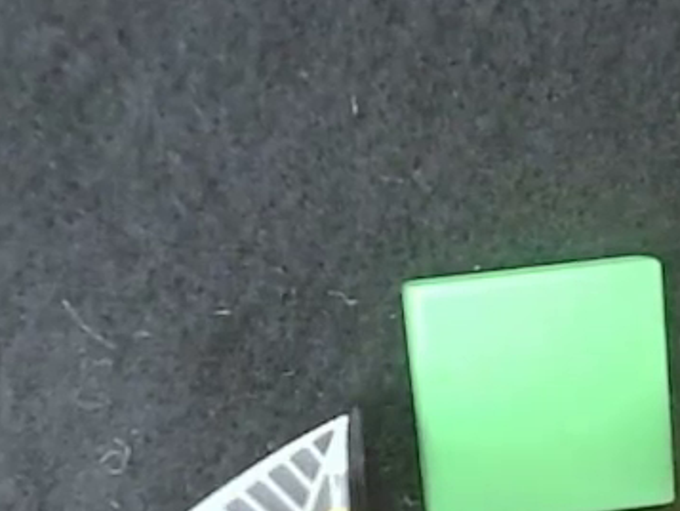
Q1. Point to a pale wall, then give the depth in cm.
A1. No pale wall visible

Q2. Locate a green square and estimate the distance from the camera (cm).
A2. (538, 391), 12.3 cm

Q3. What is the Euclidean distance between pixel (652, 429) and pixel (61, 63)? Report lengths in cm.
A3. 10.3

